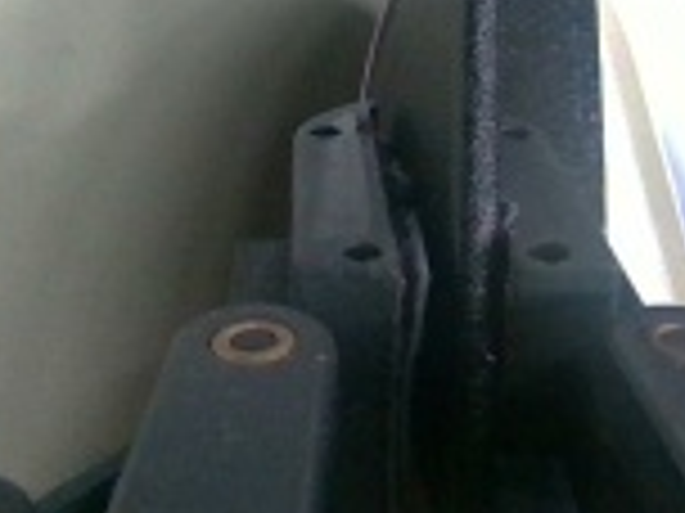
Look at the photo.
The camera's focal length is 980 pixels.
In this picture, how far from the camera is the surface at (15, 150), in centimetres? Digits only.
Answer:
12.9
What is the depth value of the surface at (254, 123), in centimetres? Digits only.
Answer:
17.4
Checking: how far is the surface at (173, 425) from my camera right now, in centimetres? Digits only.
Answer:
6.5
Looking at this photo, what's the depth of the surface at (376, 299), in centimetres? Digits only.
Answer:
8.5
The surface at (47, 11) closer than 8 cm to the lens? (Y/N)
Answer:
N
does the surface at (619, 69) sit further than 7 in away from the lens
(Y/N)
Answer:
Y
